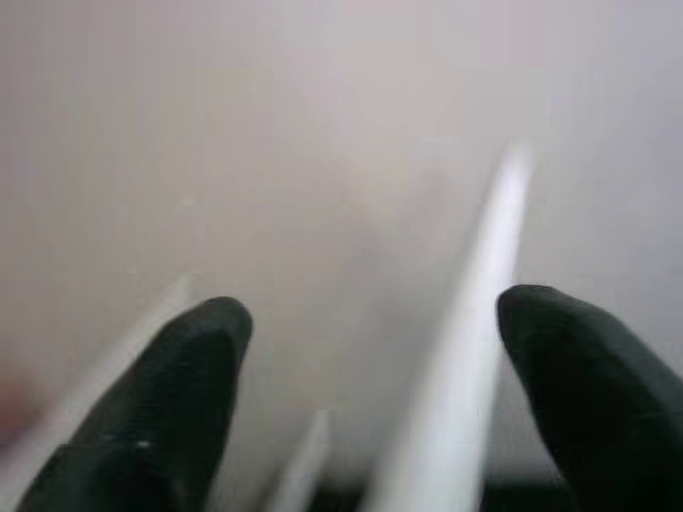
distance from camera to the spot at (x=537, y=361): 8 centimetres
depth of the spot at (x=218, y=376): 8 centimetres
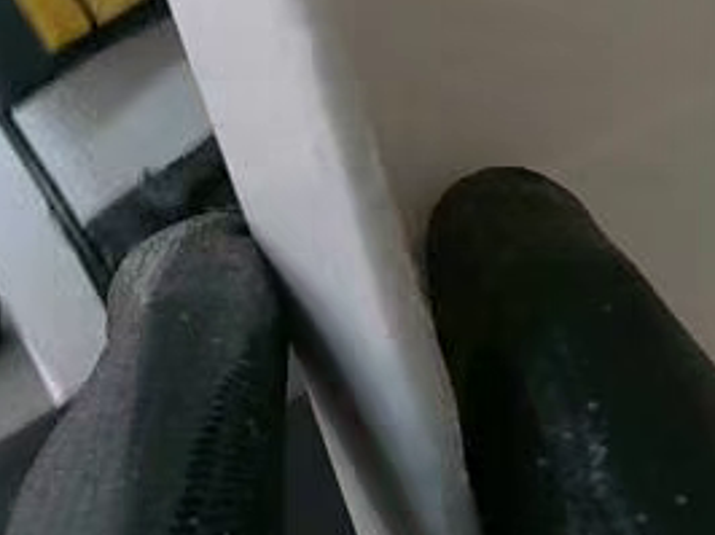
distance from camera to the spot at (x=426, y=439): 7 centimetres
depth of the spot at (x=485, y=450): 7 centimetres
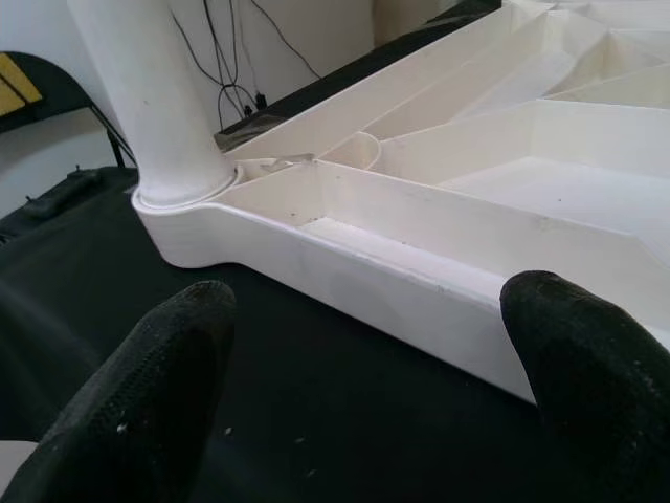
distance from camera to the spot at (x=195, y=323): 8 centimetres
depth of the spot at (x=325, y=451): 14 centimetres
